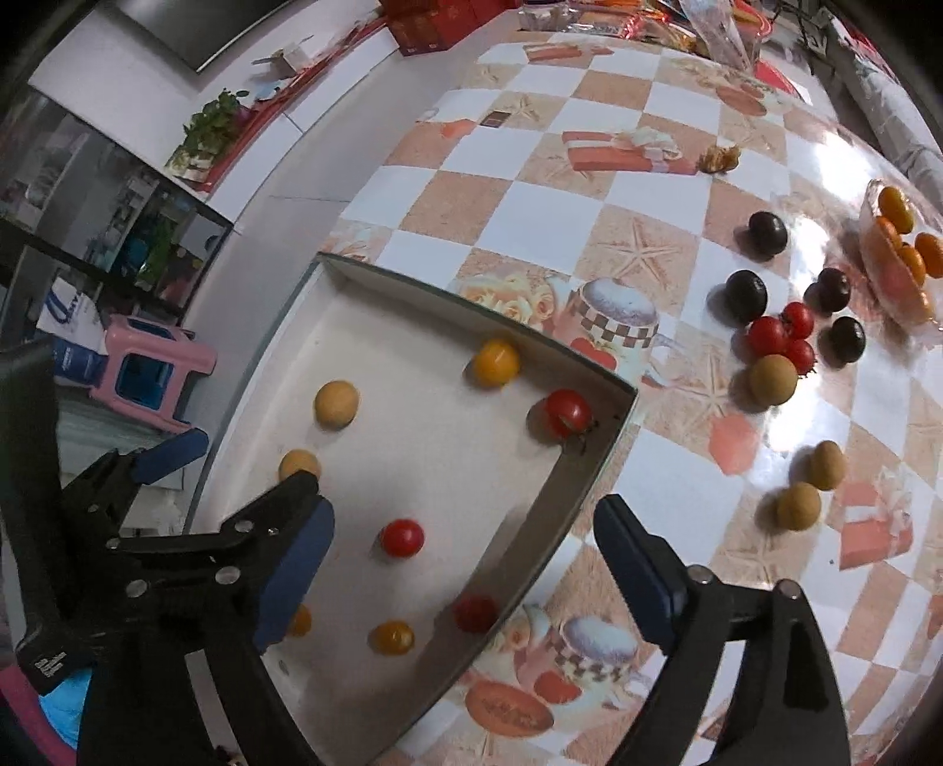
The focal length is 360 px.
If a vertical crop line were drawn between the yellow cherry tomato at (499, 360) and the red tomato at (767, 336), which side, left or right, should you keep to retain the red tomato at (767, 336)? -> right
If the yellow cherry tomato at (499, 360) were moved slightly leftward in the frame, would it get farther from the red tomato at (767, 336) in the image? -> yes
